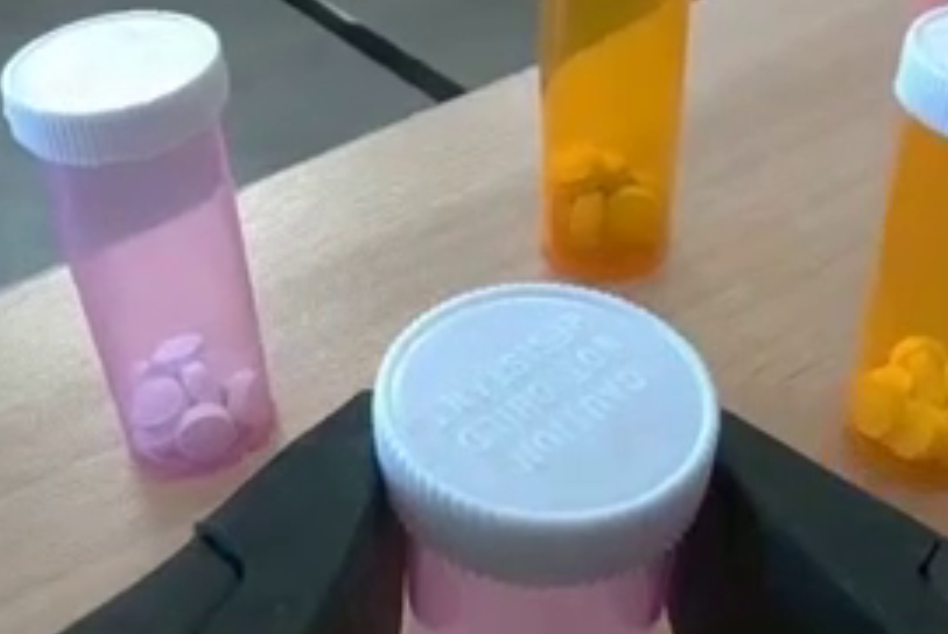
(1) Give me the width of the white cap near (543, 387), please.
Solution: about 2.6 cm
(2) What depth would a depth sensor at the camera report for the white cap near (543, 387)?
Solution: about 8.9 cm
